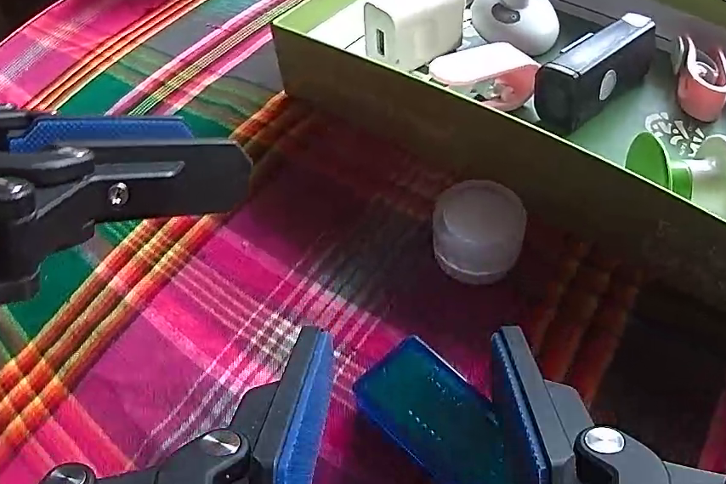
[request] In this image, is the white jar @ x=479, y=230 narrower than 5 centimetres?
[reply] Yes.
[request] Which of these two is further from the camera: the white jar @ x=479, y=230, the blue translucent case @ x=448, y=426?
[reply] The white jar.
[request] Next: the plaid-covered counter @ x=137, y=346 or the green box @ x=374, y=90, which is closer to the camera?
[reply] The plaid-covered counter.
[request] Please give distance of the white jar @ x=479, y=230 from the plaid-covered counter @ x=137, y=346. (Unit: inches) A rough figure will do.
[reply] 4 inches.
